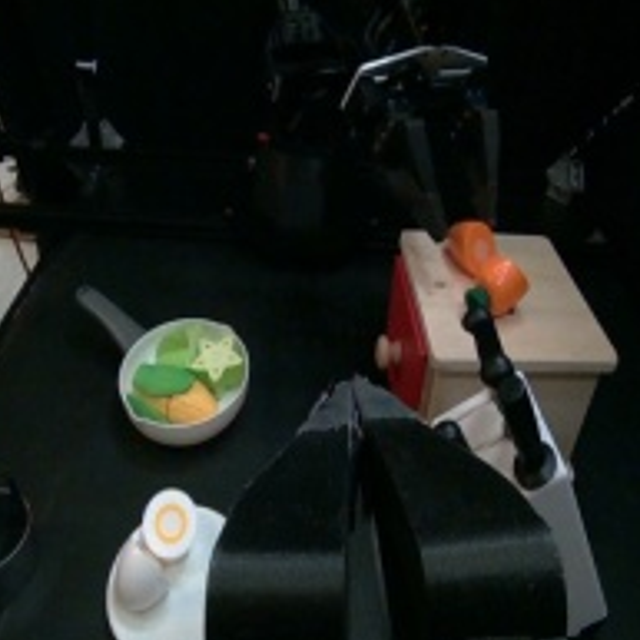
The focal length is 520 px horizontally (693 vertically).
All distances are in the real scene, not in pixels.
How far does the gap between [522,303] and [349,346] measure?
0.195 m

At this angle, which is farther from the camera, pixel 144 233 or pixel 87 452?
pixel 144 233

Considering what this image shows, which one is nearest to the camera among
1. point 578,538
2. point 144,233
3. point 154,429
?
point 578,538

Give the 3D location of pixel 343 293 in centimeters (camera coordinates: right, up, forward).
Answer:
(2.9, 2.4, 64.7)

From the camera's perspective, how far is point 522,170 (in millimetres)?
876

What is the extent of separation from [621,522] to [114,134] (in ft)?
2.775

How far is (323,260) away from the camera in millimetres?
675

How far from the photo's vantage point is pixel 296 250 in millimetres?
668

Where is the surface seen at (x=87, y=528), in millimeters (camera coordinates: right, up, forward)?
(-185, -125, 412)

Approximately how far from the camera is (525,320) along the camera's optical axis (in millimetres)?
434

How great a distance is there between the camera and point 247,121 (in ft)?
2.864

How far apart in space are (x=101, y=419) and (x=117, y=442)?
3.3cm

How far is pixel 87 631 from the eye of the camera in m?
0.357

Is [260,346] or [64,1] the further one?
[64,1]

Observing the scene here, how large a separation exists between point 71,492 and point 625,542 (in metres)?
0.468

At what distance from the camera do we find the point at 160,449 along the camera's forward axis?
470mm

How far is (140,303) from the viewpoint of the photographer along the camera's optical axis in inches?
24.17

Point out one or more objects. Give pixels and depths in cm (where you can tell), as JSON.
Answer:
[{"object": "black knife", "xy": [495, 363]}, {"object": "plate", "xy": [174, 628], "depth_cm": 35.8}]
